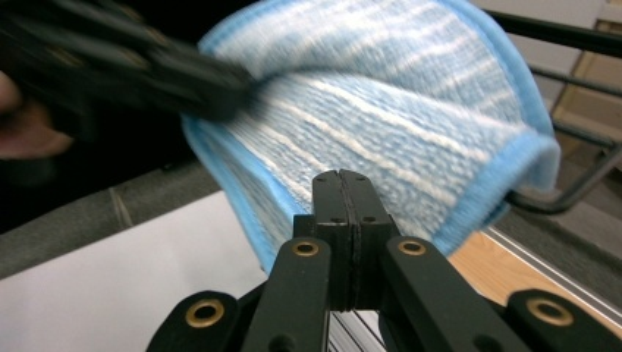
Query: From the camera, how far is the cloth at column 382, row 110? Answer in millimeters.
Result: Roughly 127 millimeters from the viewpoint.
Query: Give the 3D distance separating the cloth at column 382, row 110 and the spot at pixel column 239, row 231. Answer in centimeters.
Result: Looks like 34.5 centimeters.
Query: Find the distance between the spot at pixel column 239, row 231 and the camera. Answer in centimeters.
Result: It's about 43.3 centimeters away.
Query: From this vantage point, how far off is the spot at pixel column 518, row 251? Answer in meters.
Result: The depth is 0.413 meters.
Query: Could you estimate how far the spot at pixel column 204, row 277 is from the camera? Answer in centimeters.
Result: The camera is 37.8 centimeters from the spot at pixel column 204, row 277.
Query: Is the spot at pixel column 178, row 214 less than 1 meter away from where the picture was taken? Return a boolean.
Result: True
